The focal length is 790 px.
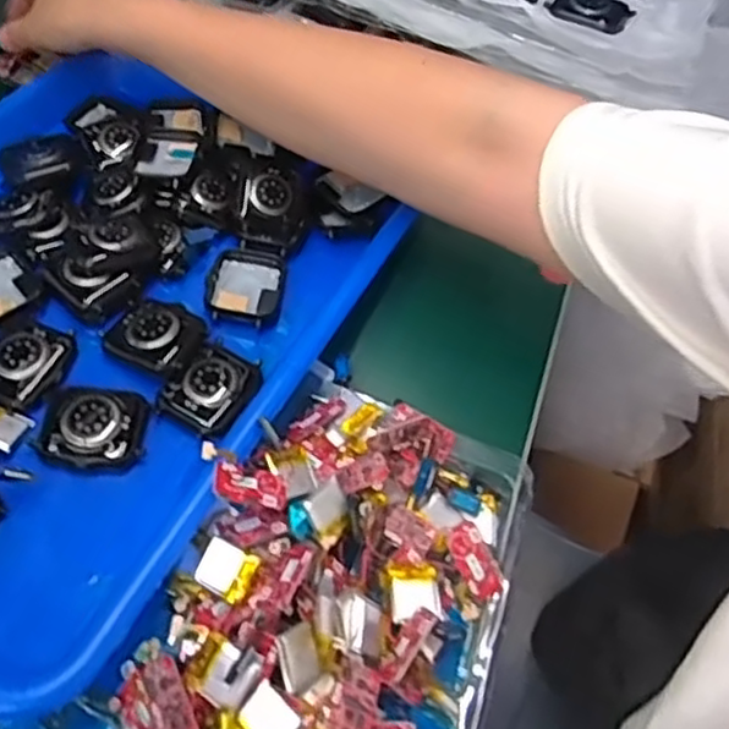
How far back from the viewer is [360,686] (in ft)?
0.959

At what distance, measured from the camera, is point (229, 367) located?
0.356 m

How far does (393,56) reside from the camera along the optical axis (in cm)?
34.8

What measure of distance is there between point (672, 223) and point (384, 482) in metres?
0.149

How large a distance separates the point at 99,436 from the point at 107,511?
0.099 ft

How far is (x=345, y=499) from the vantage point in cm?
32.9

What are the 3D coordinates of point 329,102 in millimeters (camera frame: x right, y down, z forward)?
(-17, -125, 356)

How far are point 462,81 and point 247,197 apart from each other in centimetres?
12.8

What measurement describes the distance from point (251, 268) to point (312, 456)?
11.1 centimetres

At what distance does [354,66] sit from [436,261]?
0.440ft

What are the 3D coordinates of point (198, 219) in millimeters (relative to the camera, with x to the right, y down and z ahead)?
(-88, -78, 403)

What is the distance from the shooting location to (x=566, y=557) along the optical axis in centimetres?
58.4

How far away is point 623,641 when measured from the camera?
0.446m

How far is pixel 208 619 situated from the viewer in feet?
1.006

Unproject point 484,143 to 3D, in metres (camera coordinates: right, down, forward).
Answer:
(0.052, -0.097, 0.335)

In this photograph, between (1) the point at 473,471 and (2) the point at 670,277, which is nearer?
(2) the point at 670,277

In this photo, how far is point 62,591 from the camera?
30.3cm

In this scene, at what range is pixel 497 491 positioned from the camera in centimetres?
36.4

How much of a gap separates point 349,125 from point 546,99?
90 mm

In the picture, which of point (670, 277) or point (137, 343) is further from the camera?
point (137, 343)
